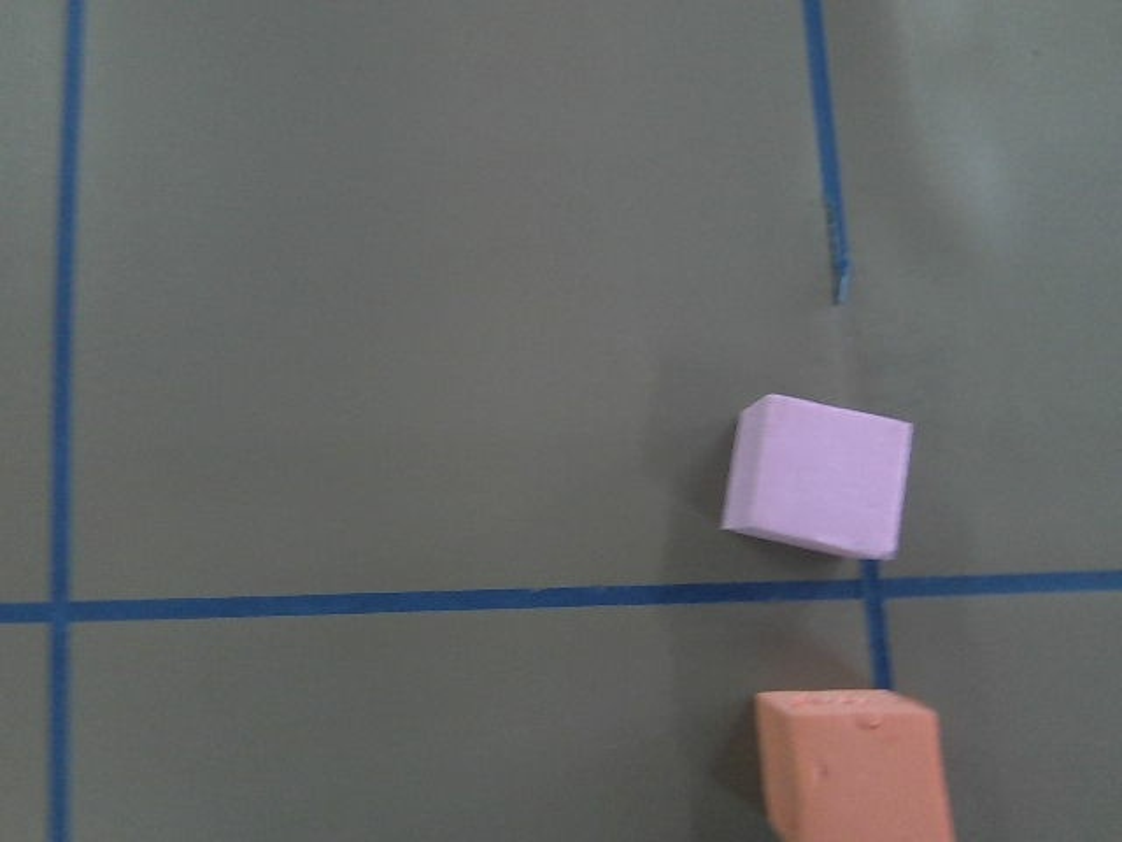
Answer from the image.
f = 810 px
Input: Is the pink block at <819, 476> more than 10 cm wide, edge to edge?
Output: no
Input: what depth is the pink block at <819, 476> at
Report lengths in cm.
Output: Approximately 34.9 cm.
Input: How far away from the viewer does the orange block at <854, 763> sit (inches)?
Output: Approximately 12.7 in.
